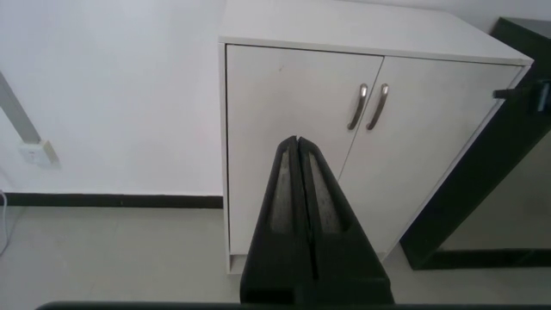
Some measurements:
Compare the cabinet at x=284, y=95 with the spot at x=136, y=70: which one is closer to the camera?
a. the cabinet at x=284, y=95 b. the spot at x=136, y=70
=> a. the cabinet at x=284, y=95
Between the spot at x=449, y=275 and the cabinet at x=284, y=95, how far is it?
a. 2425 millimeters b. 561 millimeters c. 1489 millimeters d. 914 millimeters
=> d. 914 millimeters
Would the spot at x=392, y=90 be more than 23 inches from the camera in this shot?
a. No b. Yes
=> a. No
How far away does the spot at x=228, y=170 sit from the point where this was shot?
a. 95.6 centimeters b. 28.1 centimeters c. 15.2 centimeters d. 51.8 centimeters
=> d. 51.8 centimeters
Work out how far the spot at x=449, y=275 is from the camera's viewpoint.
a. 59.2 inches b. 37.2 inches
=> b. 37.2 inches
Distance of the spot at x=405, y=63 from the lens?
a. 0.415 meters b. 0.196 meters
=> a. 0.415 meters
